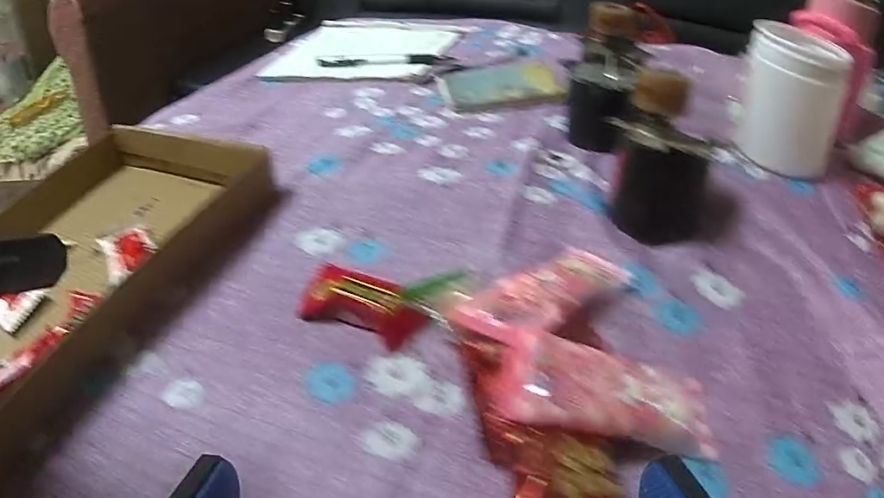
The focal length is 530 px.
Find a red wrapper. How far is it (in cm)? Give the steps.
Pixel: (359, 300)
Edge pixels: (358, 327), (377, 276)
Size in pixels = √((377 − 358)² + (327 − 276)²) = 54 px
True size ≈ 2.6 cm
Distance from the camera = focal length × true size ÷ size in pixels = 530 × 2.6 ÷ 54 = 25.5 cm
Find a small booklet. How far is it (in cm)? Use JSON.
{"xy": [527, 81], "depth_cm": 45.8}
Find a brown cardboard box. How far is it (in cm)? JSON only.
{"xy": [196, 218], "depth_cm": 28.1}
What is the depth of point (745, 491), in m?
0.180
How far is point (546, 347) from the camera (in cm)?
19.5
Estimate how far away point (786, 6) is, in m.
0.985
